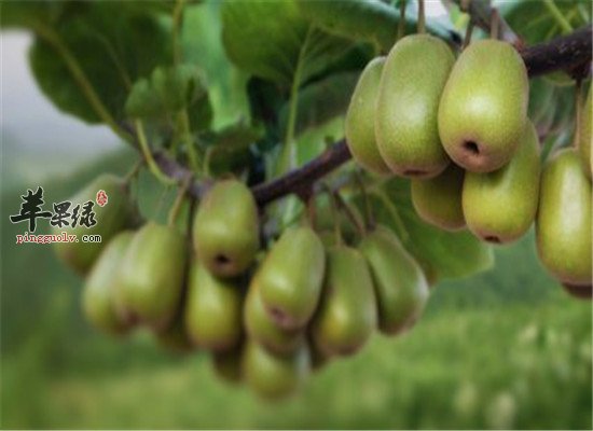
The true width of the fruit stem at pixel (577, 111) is 3 mm.
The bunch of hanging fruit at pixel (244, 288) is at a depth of 885 mm.
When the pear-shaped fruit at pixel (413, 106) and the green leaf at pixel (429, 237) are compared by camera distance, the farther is the green leaf.
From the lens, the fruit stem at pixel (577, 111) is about 718 mm away.
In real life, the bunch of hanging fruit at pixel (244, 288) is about 219 mm long.
